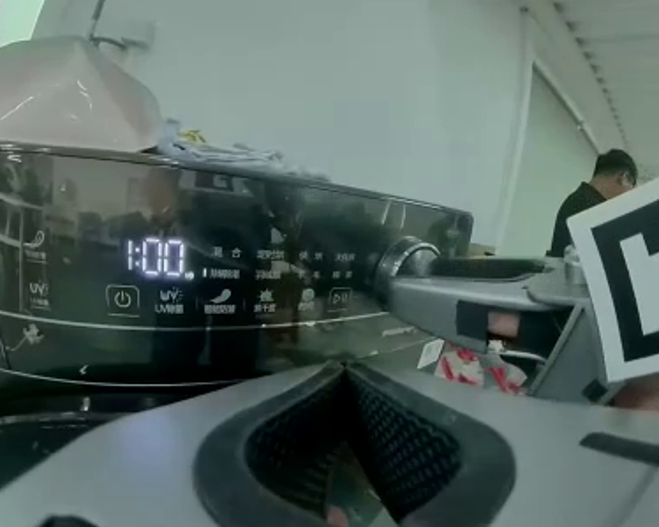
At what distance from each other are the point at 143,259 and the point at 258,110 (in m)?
0.81

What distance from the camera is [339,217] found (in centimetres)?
17.1

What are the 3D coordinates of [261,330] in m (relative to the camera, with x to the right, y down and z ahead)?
(-0.043, 0.043, 0.164)

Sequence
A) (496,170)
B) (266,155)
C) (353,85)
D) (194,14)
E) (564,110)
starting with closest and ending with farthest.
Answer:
(266,155)
(194,14)
(353,85)
(496,170)
(564,110)

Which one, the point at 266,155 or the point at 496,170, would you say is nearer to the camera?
the point at 266,155

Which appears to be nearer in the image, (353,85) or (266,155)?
(266,155)

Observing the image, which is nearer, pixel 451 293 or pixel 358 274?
pixel 451 293

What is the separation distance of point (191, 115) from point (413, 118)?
0.87m

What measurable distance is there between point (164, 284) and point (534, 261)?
9.38 inches

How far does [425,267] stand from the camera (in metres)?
0.20

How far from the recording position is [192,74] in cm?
63.1

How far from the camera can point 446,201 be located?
125.4cm

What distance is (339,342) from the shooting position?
19.9 cm

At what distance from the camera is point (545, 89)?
5.354ft

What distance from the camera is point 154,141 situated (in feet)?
0.67

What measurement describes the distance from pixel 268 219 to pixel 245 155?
0.475 feet

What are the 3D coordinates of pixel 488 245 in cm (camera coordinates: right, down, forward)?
(103.0, -10.0, 156.2)

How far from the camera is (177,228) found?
0.13 meters

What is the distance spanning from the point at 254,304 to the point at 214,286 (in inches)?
1.05

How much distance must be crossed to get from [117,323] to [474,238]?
65.89 inches

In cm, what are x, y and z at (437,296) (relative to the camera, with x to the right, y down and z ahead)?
(6.0, 1.9, 14.1)

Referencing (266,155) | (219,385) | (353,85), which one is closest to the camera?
(219,385)

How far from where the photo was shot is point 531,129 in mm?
1654
